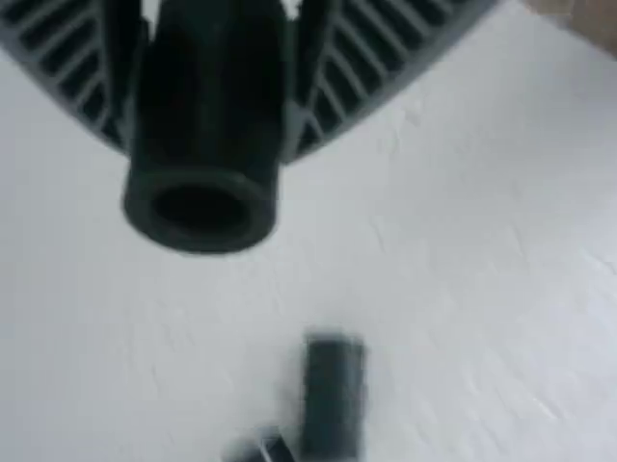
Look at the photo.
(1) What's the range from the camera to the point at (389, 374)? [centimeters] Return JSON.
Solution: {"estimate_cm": 29.1}
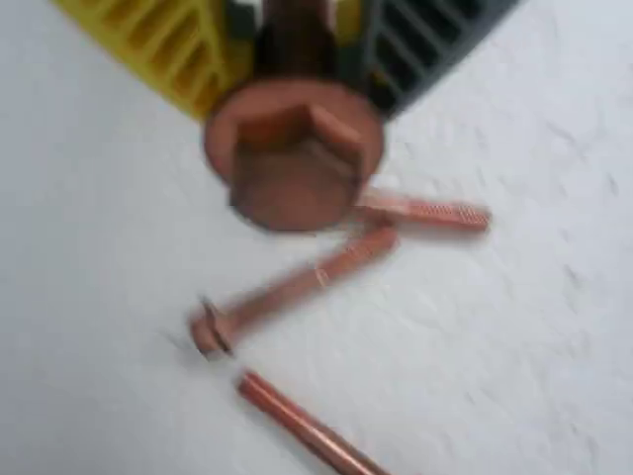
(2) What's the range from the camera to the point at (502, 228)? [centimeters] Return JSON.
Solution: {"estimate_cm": 30.2}
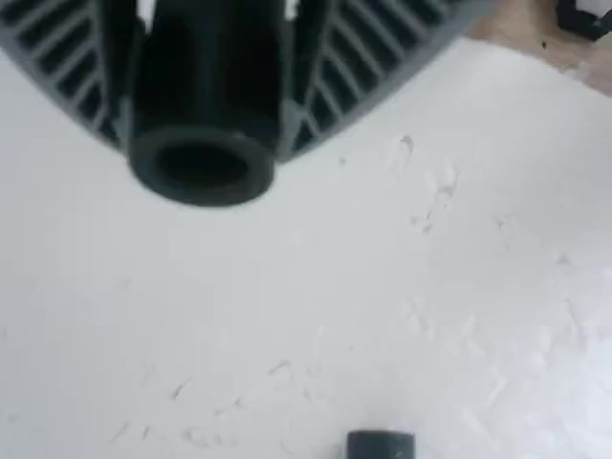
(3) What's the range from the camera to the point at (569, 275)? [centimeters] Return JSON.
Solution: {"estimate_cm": 27.5}
